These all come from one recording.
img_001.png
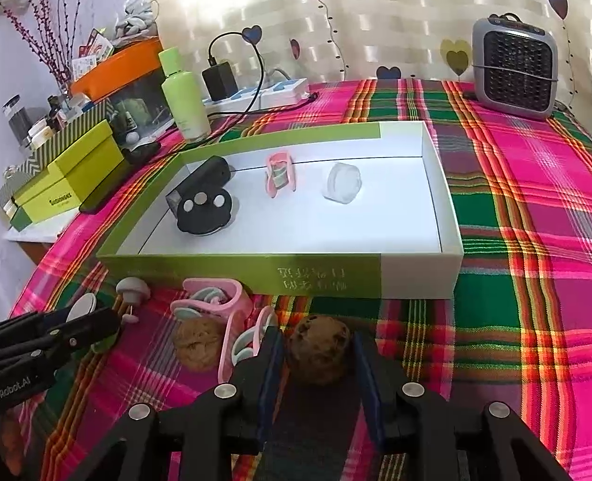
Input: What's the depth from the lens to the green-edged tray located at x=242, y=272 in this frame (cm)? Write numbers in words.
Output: Fifteen centimetres
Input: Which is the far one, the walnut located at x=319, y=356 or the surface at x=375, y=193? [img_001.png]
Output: The surface at x=375, y=193
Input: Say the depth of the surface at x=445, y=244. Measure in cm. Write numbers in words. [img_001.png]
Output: Fifteen centimetres
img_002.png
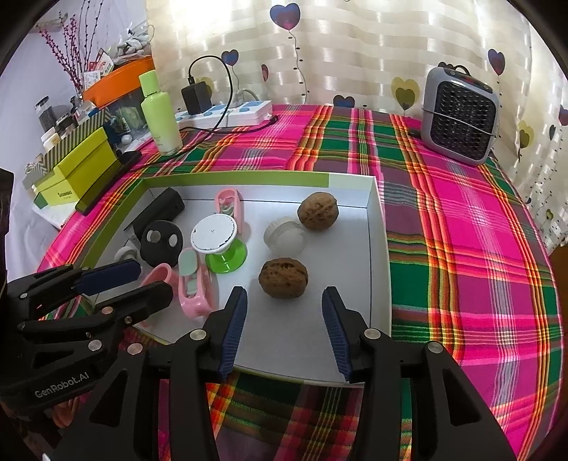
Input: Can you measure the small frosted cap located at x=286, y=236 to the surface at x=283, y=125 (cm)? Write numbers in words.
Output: Twenty-six centimetres
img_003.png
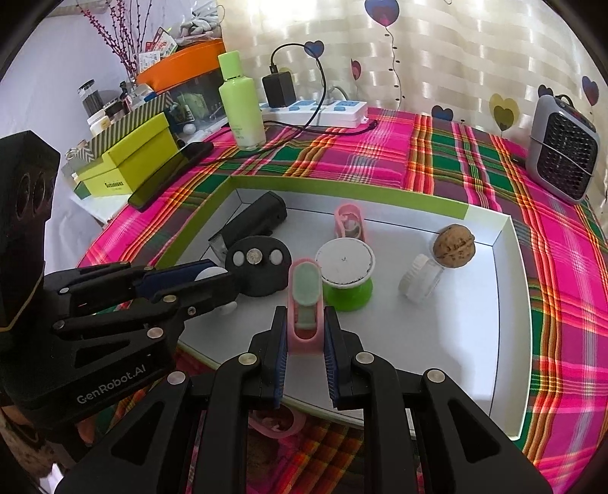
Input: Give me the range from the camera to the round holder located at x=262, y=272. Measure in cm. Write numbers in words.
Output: Fifteen centimetres
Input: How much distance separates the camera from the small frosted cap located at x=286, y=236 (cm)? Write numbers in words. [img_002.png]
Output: Fourteen centimetres
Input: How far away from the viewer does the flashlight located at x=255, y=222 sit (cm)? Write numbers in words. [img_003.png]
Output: Seventeen centimetres
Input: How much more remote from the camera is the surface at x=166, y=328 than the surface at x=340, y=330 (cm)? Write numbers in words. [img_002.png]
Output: Five centimetres
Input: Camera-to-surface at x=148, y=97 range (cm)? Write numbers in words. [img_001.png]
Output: Fifty-three centimetres
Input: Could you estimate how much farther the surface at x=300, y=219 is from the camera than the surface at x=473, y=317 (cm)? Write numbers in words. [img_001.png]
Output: Eight centimetres
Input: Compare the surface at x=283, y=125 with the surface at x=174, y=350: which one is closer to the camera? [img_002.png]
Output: The surface at x=174, y=350
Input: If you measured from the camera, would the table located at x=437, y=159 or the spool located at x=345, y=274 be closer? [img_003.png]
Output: The spool
